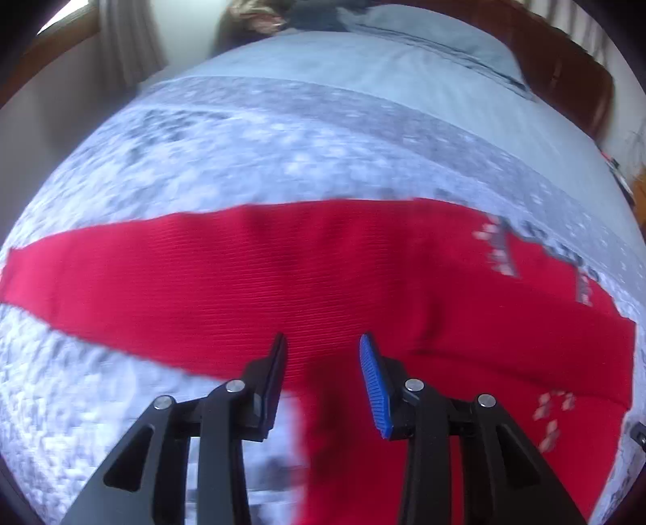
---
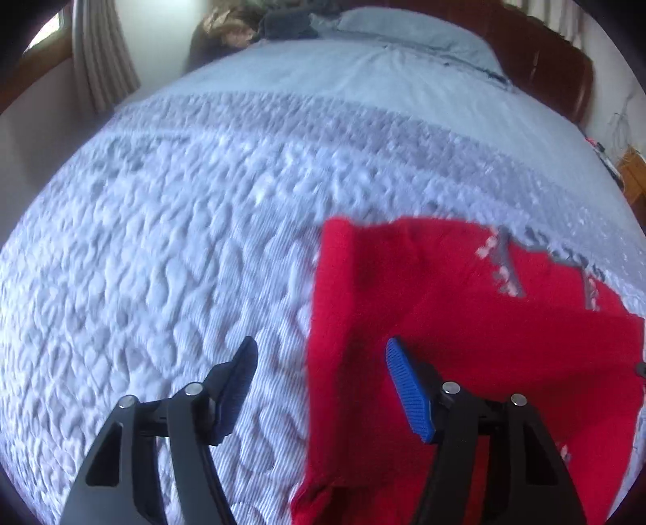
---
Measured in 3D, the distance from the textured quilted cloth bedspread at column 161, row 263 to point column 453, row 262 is 21.9 centimetres.
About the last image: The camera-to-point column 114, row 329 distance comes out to 12.4 centimetres.
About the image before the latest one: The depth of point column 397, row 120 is 28.5 centimetres.
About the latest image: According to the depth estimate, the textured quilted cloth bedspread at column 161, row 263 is 15.3 centimetres from the camera.
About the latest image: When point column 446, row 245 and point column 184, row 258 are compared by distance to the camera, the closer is point column 184, row 258.
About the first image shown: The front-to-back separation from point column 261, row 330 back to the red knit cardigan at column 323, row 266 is 2.3 centimetres.
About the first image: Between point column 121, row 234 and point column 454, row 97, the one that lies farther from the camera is point column 454, row 97.
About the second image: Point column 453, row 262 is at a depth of 17.3 centimetres.
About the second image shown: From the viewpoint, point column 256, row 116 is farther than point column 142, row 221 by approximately 9.9 centimetres.
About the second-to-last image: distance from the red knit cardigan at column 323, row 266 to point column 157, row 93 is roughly 53.9 centimetres
